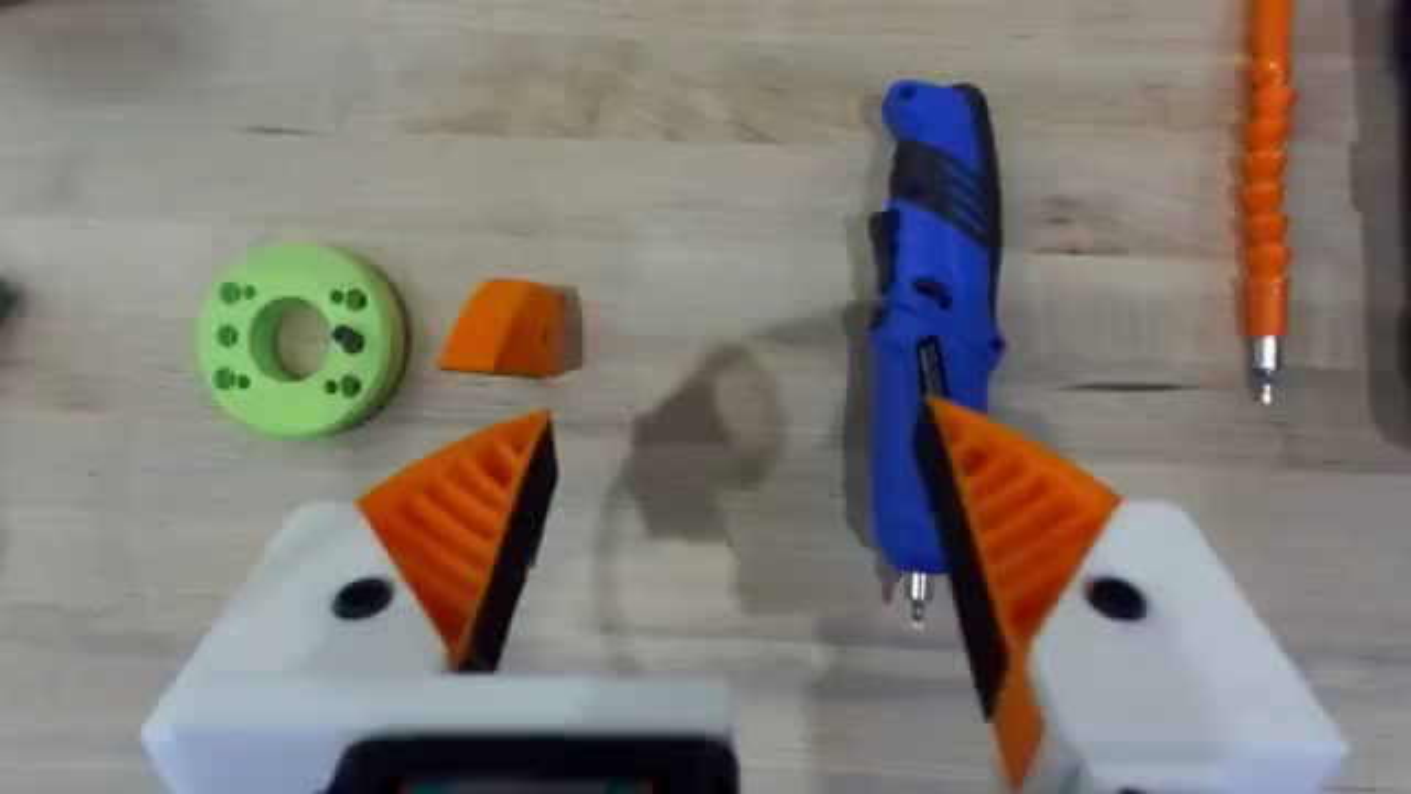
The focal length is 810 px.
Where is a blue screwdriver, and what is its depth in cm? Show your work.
Location: (931, 331)
Endpoints: (869, 352), (1002, 352)
Span in the image = 1002 - 869 = 133 px
Real span ~ 5.5 cm
Distance from the camera = focal length * real span / span in the image = 810 * 5.5 / 133 = 33.5 cm
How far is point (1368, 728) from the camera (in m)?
0.357
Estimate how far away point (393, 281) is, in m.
0.377
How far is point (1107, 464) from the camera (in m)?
0.363
